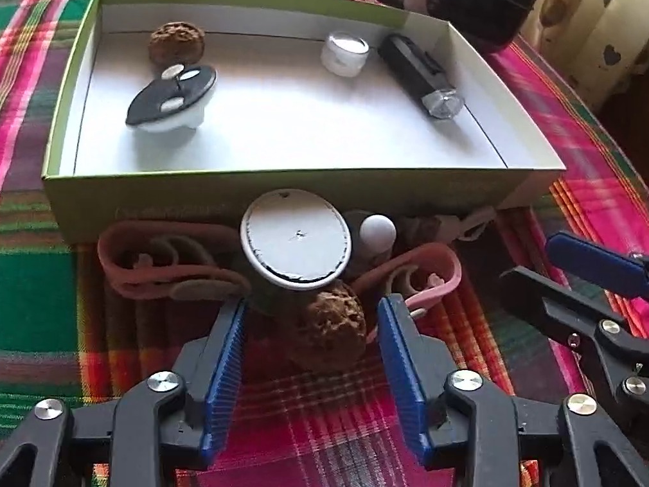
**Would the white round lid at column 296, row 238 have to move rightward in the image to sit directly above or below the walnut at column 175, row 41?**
No.

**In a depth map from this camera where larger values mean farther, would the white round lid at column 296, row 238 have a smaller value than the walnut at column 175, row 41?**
Yes.

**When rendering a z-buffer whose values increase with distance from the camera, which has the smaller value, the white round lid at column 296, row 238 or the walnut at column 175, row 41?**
The white round lid.

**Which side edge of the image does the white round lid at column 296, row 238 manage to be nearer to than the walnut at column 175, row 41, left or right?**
Right.

